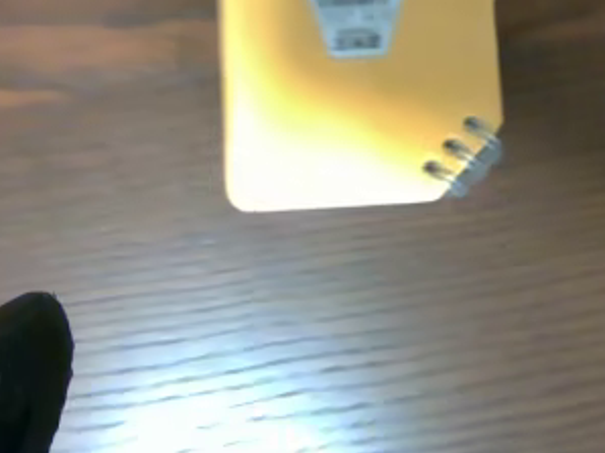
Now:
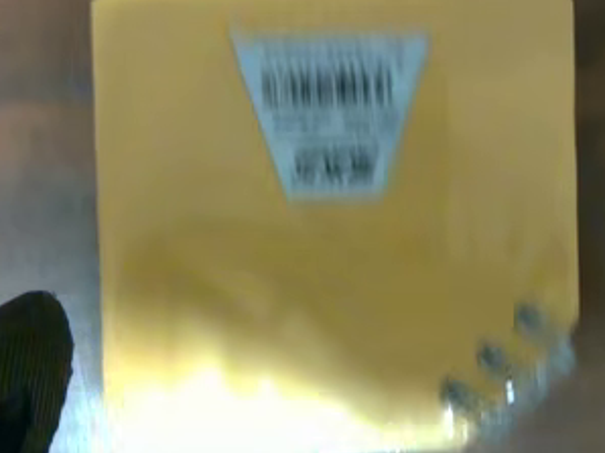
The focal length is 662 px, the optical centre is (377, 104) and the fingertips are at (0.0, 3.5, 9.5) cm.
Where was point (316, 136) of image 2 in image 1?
[346, 23]
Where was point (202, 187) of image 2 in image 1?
[285, 51]
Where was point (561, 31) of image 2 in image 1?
out of view
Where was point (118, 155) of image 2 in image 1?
[238, 36]
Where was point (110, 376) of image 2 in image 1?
[233, 161]
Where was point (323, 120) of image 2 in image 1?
[350, 15]
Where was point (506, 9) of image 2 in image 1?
out of view
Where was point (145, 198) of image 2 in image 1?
[251, 59]
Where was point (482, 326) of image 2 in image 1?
[445, 126]
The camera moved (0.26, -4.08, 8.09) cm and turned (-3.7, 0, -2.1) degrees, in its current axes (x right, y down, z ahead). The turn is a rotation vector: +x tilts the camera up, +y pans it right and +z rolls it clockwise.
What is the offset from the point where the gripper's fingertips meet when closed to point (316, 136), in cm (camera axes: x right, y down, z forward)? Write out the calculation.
Same point in image 1: (346, 23)
Lens distortion: small
Without the rotation = (346, 23) rotated by (3.7, 0, 2.1) degrees = (349, -22)
Parallax in y = -22 - 136 = -158 px
Pixels from centre = -22 - 104 = -126 px
Depth = (focal length · move down - pixels from centre · move ahead) / parallax = (662 · (-4.08) - (-126) · 8.09) / (-158) = (-2700.96 - (-1019.34)) / (-158) = -1681.62 / (-158) = 10.6 cm
Right of the camera = (x - centre x) · depth / focal length = (316 - 377) · 10.6 / 662 = -1.0 cm
Down from the camera = (y - centre y) · depth / focal length = (136 - 104) · 10.6 / 662 = 0.5 cm
From the fingertips = (right, down, depth) - fingertips = (-1.0, 0.5, 10.6) - (0.0, 3.5, 9.5) = (-1.0, -3.0, 1.1) cm
Between the fingers? no
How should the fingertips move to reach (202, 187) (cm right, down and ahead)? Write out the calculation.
Same point in image 1: (285, 51)
Lens distortion: small
Without the rotation = (285, 51) rotated by (3.7, 0, 2.1) degrees = (287, 4)
Parallax in y = 4 - 187 = -183 px
Pixels from centre = 4 - 104 = -100 px
Depth = (focal length · move down - pixels from centre · move ahead) / parallax = (662 · (-4.08) - (-100) · 8.09) / (-183) = (-2700.96 - (-809)) / (-183) = -1891.96 / (-183) = 10.3 cm
Right of the camera = (x - centre x) · depth / focal length = (202 - 377) · 10.3 / 662 = -2.7 cm
Down from the camera = (y - centre y) · depth / focal length = (187 - 104) · 10.3 / 662 = 1.3 cm
From the fingertips = (right, down, depth) - fingertips = (-2.7, 1.3, 10.3) - (0.0, 3.5, 9.5) = (-2.7, -2.2, 0.8) cm
Between the fingers? no
